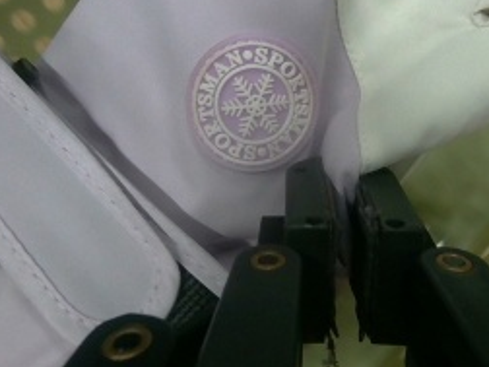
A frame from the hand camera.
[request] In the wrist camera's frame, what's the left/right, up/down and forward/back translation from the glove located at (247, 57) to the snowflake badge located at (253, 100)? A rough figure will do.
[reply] Right by 1 mm, down by 10 mm and forward by 0 mm.
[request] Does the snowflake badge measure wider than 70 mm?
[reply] No.
